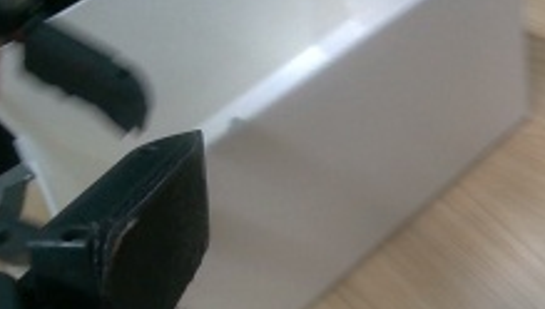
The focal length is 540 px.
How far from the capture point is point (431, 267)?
1.022 ft

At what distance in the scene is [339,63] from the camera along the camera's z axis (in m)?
0.246

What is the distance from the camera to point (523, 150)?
0.339 meters

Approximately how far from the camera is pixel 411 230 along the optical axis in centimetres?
33.3

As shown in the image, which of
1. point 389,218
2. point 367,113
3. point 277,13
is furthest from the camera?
point 277,13

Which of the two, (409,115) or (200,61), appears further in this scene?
(200,61)

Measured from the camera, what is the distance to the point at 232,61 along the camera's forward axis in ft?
1.509

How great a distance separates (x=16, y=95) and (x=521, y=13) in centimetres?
33.1

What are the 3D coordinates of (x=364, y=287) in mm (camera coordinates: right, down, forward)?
(56, 80, 321)

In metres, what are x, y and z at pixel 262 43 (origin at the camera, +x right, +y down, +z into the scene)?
(-0.007, -0.095, 0.466)

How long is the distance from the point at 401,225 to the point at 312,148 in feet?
0.355

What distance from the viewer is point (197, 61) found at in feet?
1.462

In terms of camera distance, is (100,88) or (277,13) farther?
(277,13)

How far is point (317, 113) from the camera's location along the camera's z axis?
25.5 cm

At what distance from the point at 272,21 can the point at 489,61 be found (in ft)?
0.694

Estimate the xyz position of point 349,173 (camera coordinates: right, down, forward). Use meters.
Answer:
(0.042, 0.010, 0.288)

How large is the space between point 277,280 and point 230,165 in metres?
0.087

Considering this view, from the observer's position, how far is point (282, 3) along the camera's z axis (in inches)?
18.00

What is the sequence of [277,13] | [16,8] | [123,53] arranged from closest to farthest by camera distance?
[16,8], [123,53], [277,13]

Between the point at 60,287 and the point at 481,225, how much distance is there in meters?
0.293

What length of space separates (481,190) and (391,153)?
7.9 cm

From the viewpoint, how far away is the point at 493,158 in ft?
1.128

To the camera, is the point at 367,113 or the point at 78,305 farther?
the point at 367,113
